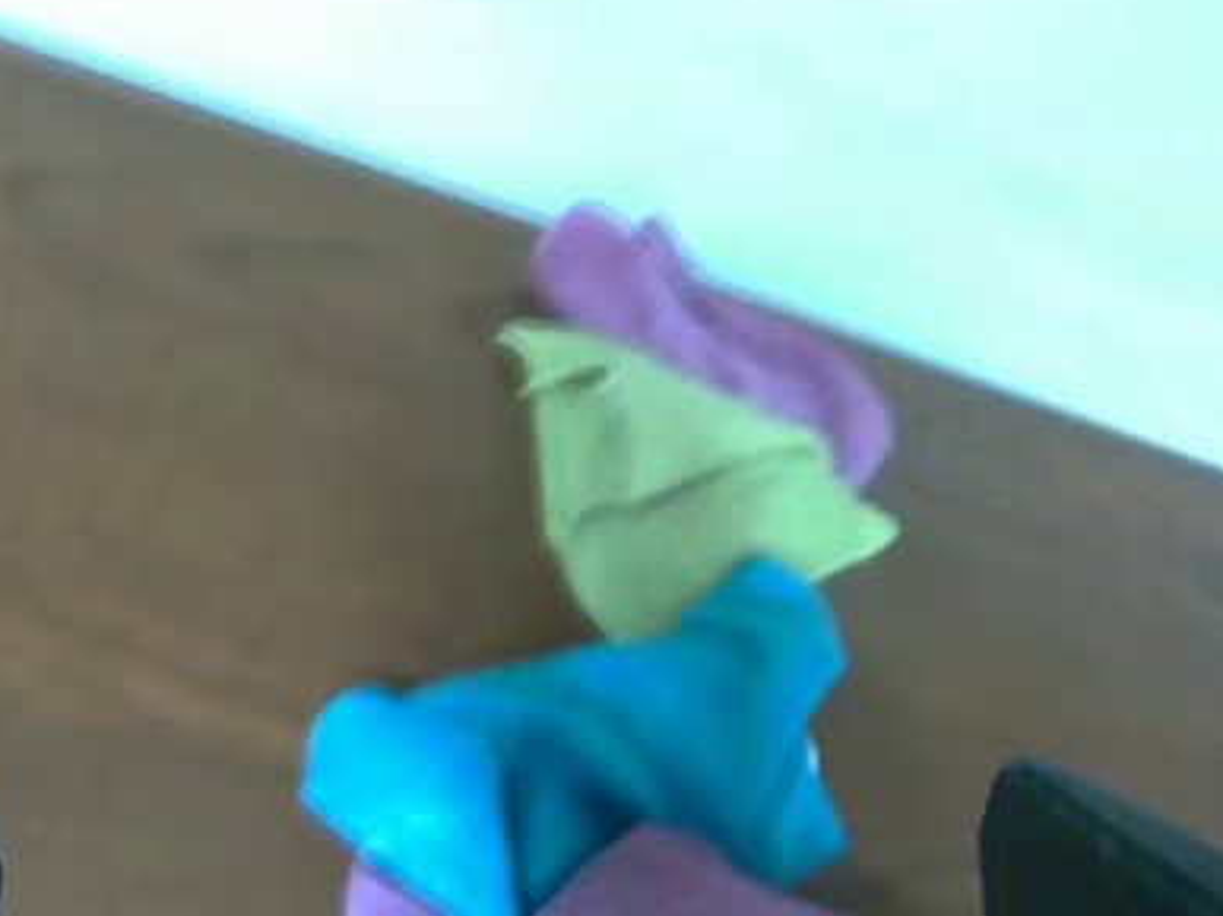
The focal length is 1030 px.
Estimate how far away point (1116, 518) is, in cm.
63.2
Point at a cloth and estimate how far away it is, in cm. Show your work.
Position in the image: (622, 283)
Opposite edges: (548, 234), (891, 432)
Size in pixels = sqrt((891 - 548)**2 + (432 - 234)**2) = 396 px
Actual size ~ 21.0 cm
Distance = focal length * actual size / size in pixels = 1030 * 21.0 / 396 = 54.6 cm
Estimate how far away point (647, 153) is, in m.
0.576
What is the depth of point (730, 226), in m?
0.605
